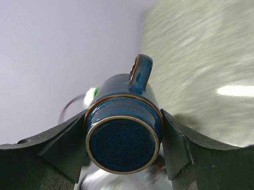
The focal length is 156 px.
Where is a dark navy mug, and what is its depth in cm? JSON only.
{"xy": [123, 135], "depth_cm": 10.3}
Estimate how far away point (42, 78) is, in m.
0.710
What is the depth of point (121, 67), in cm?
88.1
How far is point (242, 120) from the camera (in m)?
0.379
